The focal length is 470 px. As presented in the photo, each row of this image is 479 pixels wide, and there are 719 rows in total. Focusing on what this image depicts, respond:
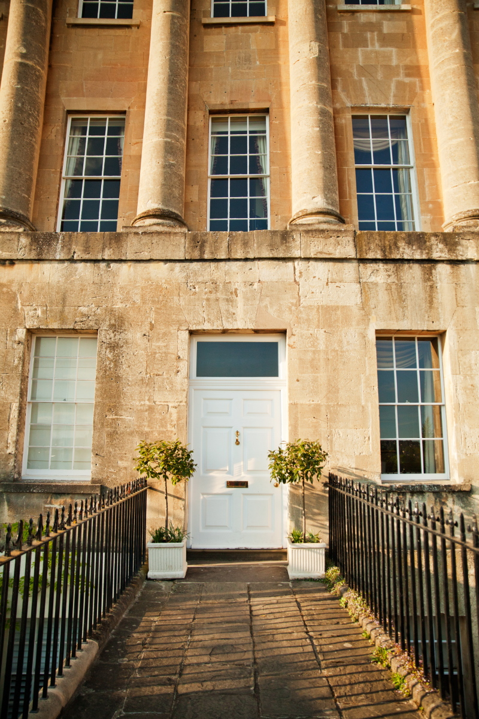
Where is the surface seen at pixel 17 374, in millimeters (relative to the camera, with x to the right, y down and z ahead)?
(-3325, 220, 7062)

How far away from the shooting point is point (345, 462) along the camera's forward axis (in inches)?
265

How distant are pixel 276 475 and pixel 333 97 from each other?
6.97 metres

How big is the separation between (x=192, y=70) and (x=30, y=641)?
9359 mm

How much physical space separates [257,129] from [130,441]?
6155 millimetres

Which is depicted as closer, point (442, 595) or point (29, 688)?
point (29, 688)

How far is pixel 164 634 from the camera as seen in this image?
167 inches

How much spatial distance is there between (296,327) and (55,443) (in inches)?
160

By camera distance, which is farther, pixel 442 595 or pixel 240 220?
pixel 240 220

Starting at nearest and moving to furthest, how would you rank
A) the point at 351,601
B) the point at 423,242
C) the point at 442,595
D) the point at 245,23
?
the point at 351,601 < the point at 442,595 < the point at 423,242 < the point at 245,23

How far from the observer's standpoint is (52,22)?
9195 millimetres

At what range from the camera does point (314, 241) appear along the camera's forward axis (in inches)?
286

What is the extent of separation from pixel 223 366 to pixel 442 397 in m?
3.40

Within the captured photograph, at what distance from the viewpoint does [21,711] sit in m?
3.16

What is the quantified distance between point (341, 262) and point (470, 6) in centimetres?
631

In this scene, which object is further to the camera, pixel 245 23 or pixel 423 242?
pixel 245 23

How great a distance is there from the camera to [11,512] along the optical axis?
6.73 meters

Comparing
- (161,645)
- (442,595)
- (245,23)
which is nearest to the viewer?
(161,645)

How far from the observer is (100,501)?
14.6ft

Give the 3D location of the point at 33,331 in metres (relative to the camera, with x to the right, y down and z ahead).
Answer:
(-3.21, -0.44, 7.36)

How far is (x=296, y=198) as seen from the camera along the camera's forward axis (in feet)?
25.7

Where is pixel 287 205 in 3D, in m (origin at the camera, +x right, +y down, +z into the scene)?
(0.84, -2.70, 8.30)

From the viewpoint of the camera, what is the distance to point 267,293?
7148 millimetres
